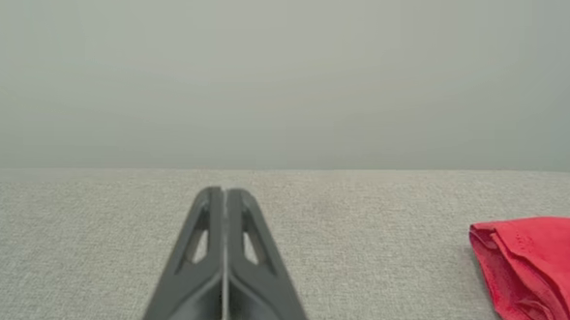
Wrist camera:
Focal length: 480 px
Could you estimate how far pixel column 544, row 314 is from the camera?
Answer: 11.6 inches
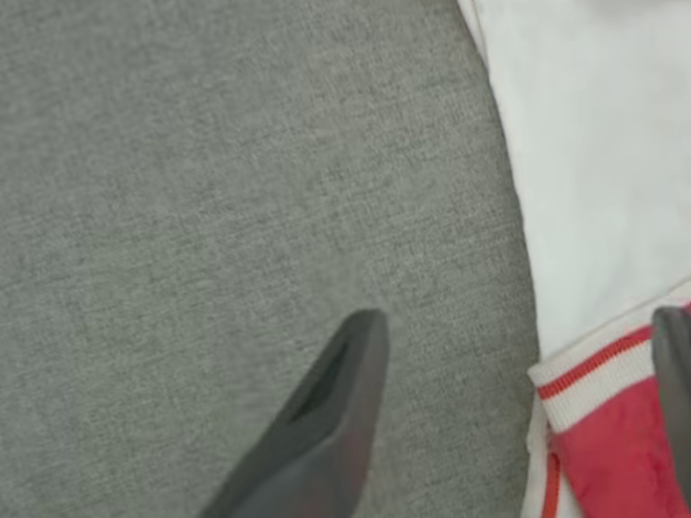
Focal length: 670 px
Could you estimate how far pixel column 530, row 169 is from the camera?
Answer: 6.5 inches
